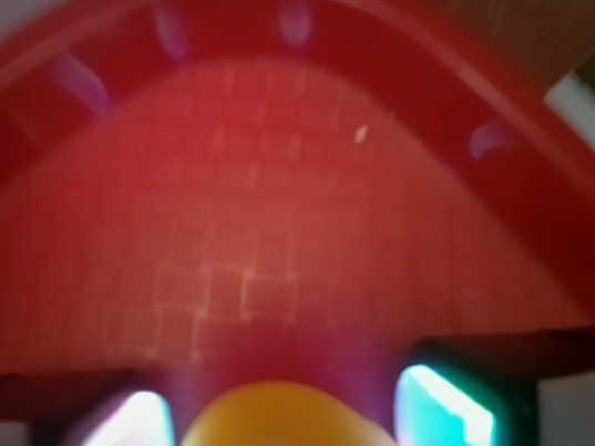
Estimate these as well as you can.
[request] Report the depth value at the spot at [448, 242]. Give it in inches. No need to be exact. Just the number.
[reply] 3
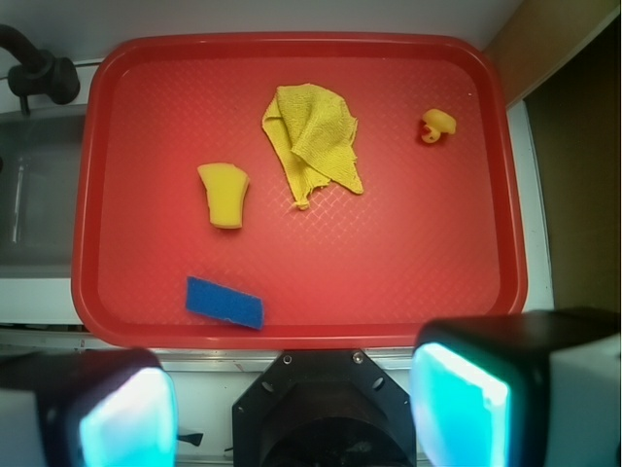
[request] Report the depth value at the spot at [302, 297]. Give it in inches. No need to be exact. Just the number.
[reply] 11
